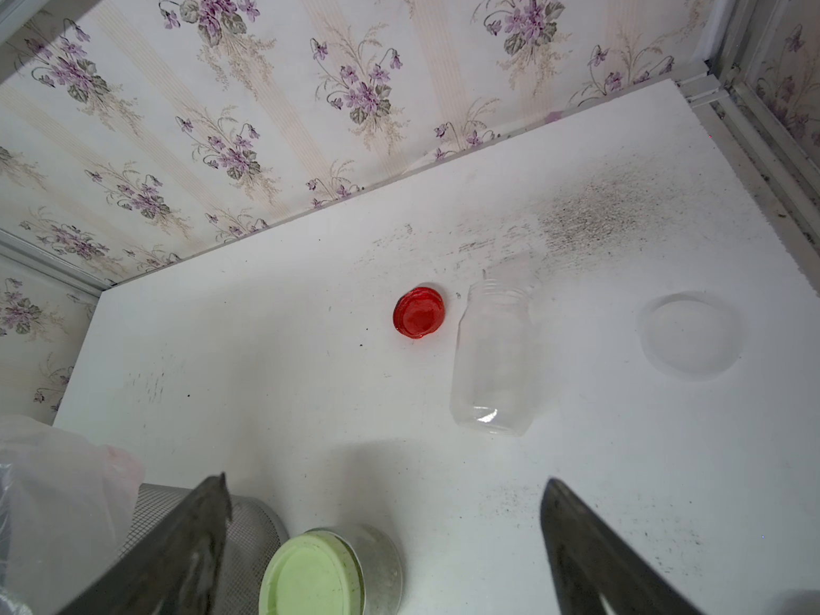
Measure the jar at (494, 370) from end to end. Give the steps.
Actual size ≈ 15.6 cm
Endpoints: (489, 431), (503, 282)
Apparent size = √((503 − 489)² + (431 − 282)²) = 150 px
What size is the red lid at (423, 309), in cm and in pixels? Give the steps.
Actual size ≈ 6.5 cm
Endpoints: (394, 324), (442, 300)
Apparent size = √((442 − 394)² + (324 − 300)²) = 54 px
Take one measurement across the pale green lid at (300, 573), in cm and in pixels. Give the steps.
Actual size ≈ 7.5 cm
Endpoints: (265, 573), (359, 573)
Apparent size = 359 − 265 = 94 px
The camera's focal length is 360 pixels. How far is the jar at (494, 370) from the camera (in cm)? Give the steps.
Distance = focal length × actual size / apparent size = 360 × 15.6 / 150 = 37.4 cm
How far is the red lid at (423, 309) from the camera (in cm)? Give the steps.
Distance = focal length × actual size / apparent size = 360 × 6.5 / 54 = 43.3 cm
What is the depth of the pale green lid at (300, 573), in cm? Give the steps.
Distance = focal length × actual size / apparent size = 360 × 7.5 / 94 = 28.7 cm
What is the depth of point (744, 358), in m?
0.297
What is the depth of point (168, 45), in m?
0.443
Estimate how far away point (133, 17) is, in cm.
41.8
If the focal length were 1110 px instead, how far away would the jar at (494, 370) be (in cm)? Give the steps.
Distance = focal length × actual size / apparent size = 1110 × 15.6 / 150 = 115.4 cm
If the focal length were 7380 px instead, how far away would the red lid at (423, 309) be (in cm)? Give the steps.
Distance = focal length × actual size / apparent size = 7380 × 6.5 / 54 = 888.3 cm
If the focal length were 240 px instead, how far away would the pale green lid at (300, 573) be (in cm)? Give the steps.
Distance = focal length × actual size / apparent size = 240 × 7.5 / 94 = 19.1 cm
